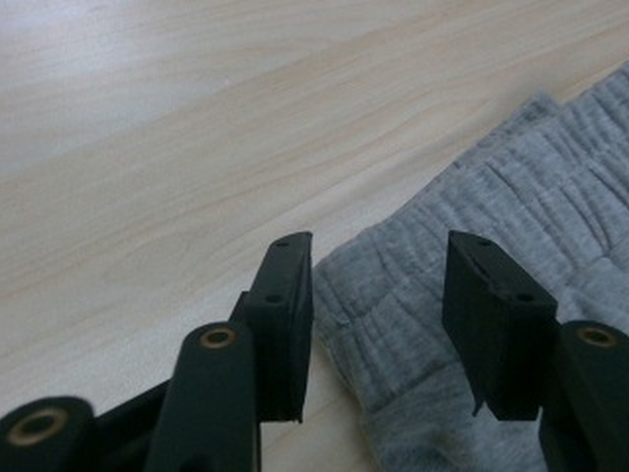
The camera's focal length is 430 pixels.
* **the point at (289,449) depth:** 13.1 centimeters
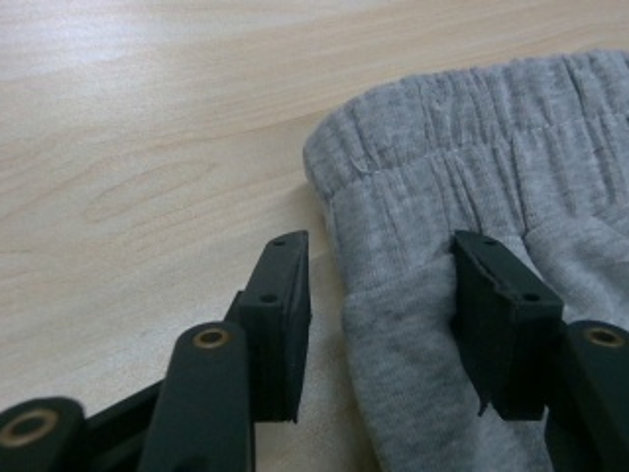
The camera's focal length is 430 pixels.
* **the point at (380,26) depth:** 16.6 centimeters
